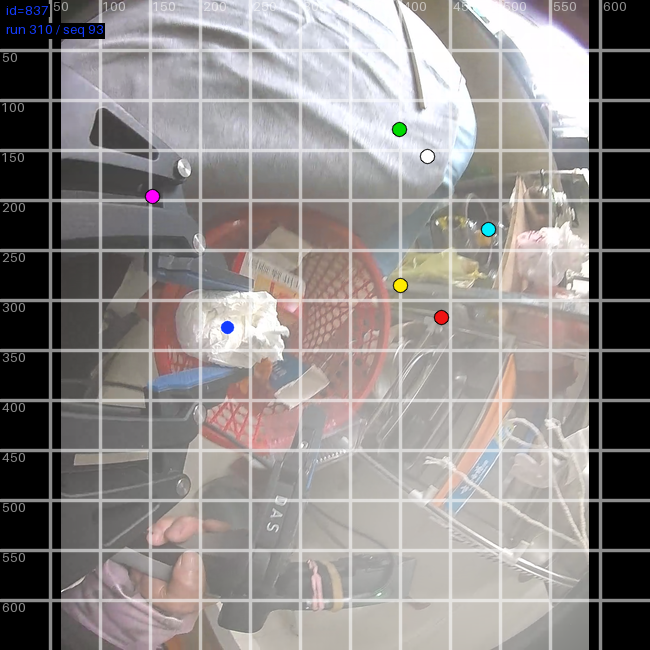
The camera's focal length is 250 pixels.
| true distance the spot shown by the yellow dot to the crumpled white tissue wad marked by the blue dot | 54.4cm |
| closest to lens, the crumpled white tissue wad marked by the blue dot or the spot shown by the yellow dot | the crumpled white tissue wad marked by the blue dot |
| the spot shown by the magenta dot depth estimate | 6.2cm |
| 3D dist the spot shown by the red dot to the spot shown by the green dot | 40.6cm |
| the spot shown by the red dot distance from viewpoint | 48.6cm |
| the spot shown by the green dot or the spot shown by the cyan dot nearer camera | the spot shown by the green dot |
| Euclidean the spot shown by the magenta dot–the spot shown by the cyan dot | 99.4cm |
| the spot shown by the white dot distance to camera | 18.4cm |
